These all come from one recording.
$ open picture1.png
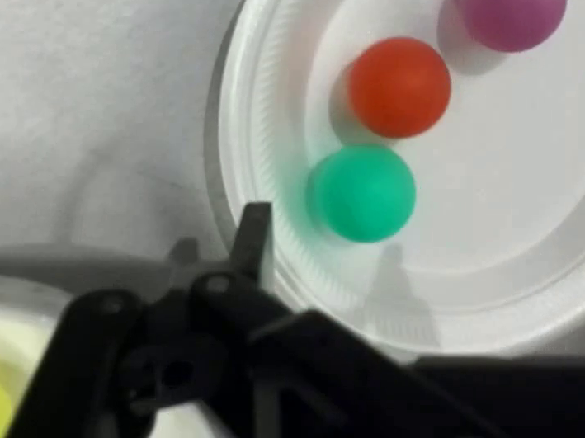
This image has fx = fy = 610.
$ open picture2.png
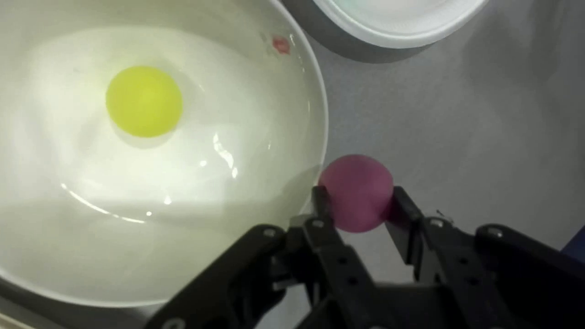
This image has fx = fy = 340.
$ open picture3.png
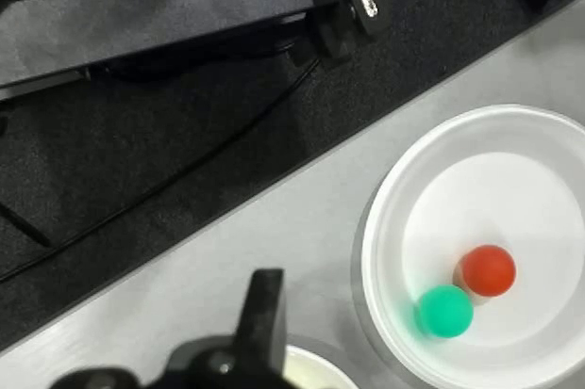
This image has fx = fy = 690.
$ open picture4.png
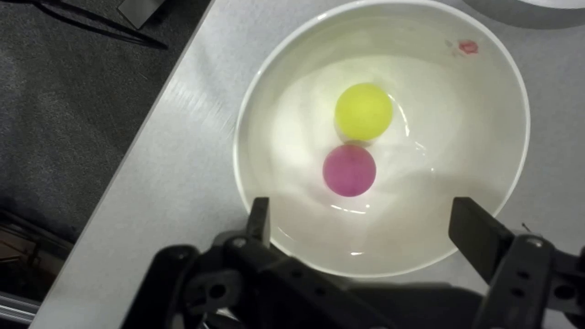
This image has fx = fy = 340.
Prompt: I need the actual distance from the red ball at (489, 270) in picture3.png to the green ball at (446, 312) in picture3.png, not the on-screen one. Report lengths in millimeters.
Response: around 44 mm

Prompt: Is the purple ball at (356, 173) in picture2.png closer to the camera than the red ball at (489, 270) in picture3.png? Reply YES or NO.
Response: YES

